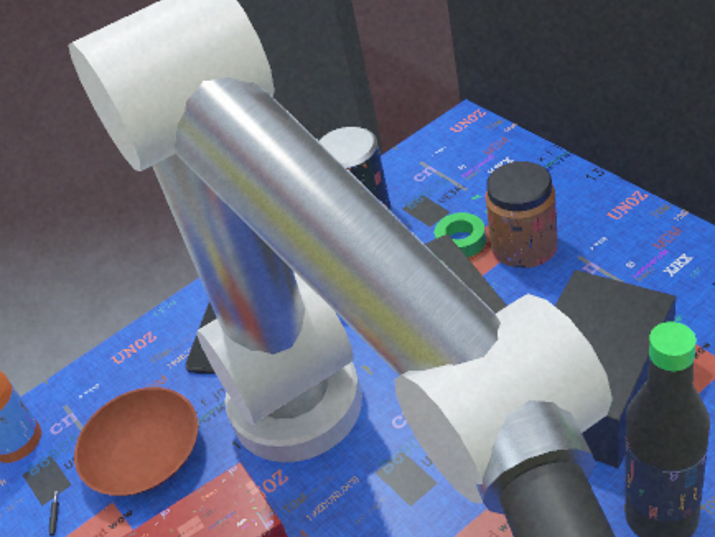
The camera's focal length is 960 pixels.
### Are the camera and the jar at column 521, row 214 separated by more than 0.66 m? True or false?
true

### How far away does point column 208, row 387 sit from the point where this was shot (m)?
~1.015 m

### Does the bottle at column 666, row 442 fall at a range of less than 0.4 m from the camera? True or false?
false

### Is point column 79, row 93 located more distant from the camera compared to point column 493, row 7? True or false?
true

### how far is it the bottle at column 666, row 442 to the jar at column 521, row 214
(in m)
~0.345 m

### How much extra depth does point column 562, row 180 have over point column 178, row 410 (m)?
~0.162 m

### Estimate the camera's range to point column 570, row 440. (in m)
~0.617 m

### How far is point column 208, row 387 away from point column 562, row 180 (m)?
~0.481 m

